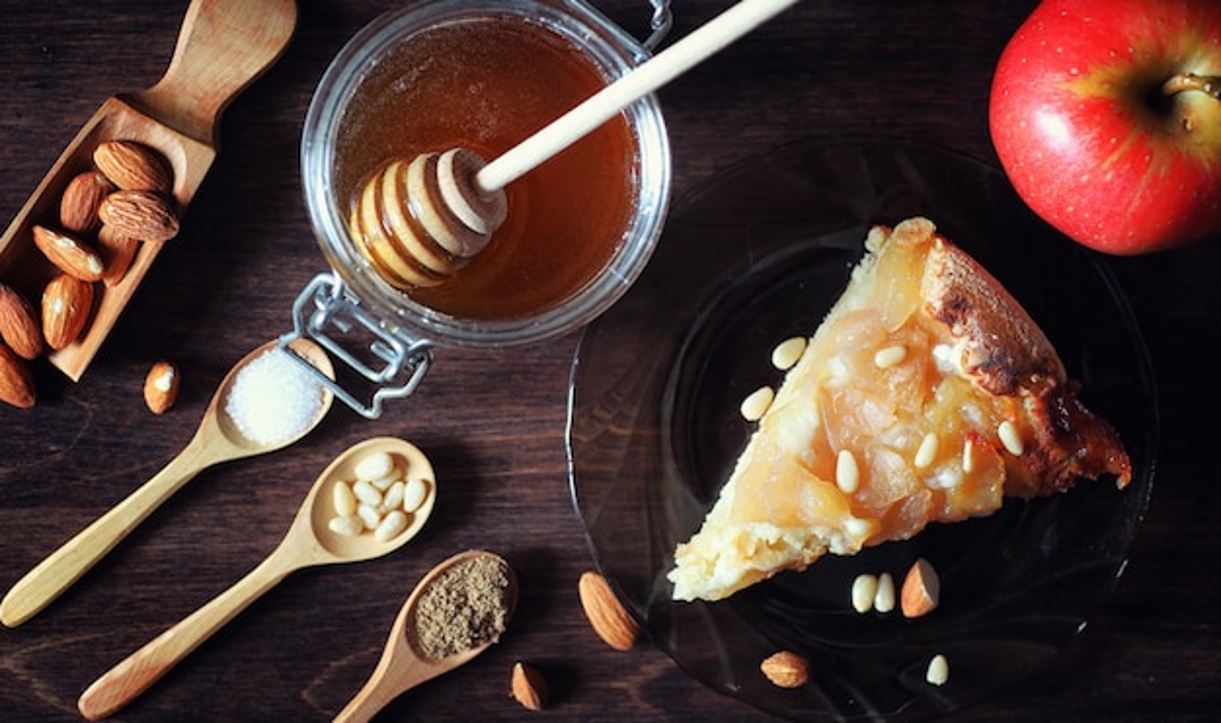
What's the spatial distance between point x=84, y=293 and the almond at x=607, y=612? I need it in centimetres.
~16.5 centimetres

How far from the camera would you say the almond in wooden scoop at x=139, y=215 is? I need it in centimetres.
~54.5 centimetres

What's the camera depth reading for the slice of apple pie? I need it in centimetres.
~53.8 centimetres

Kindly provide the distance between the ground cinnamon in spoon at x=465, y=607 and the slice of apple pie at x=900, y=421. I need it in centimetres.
~12.9 centimetres

